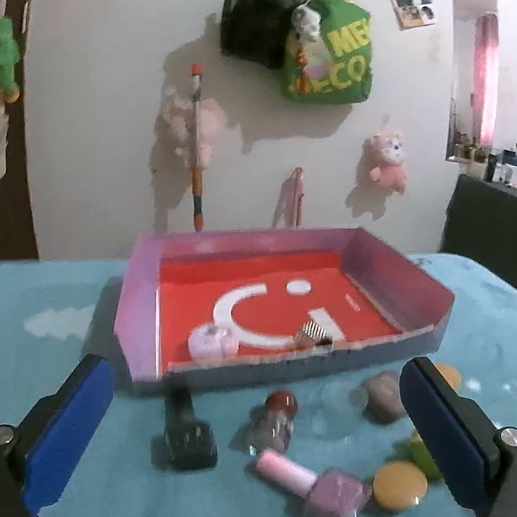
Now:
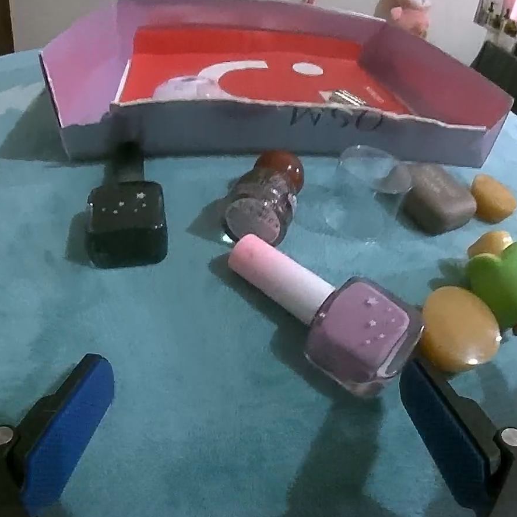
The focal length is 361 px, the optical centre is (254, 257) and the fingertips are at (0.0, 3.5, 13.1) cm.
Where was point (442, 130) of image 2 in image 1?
[397, 343]
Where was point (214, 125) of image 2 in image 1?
[236, 375]
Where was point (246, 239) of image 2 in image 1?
[264, 454]
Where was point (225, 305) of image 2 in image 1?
[256, 490]
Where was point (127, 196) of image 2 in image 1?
[190, 434]
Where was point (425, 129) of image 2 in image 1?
[383, 346]
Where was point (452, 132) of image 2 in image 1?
[405, 341]
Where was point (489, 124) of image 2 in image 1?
[436, 320]
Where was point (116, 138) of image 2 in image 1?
[170, 384]
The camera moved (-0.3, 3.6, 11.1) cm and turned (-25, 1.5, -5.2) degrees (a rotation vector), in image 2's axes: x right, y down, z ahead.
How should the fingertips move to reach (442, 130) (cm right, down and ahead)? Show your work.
Same point in image 1: (397, 343)
Lens distortion: too large to triangulate
Depth by eye ≈ 20.9 cm
Right of the camera ≈ 12.7 cm
Down from the camera ≈ -8.5 cm
From the fingertips = (right, down, depth) - fingertips = (12.7, -8.5, 20.9) - (0.0, 3.5, 13.1) = (12.7, -12.0, 7.8) cm
Is that point where the fingertips would close? no
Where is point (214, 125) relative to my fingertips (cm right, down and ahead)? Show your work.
Same point in image 1: (236, 375)
Lens distortion: too large to triangulate
Depth by eye ≈ 18.2 cm
Right of the camera ≈ -2.1 cm
Down from the camera ≈ -7.0 cm
From the fingertips = (right, down, depth) - fingertips = (-2.1, -7.0, 18.2) - (0.0, 3.5, 13.1) = (-2.1, -10.5, 5.1) cm
Is that point where the fingertips would close? no
